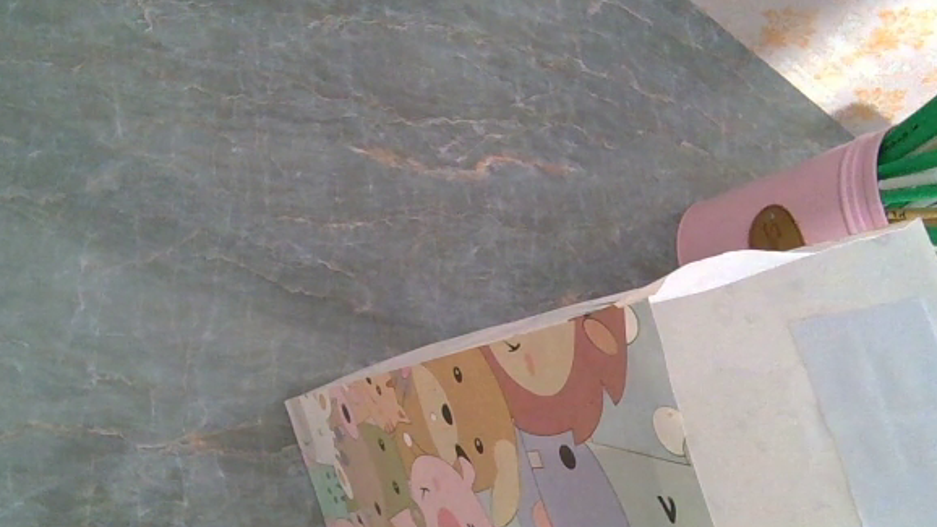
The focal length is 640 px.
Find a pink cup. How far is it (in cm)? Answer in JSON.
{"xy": [821, 201], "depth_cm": 42.0}
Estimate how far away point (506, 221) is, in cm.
44.8
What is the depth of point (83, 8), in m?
0.34
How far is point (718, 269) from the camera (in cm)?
14.5
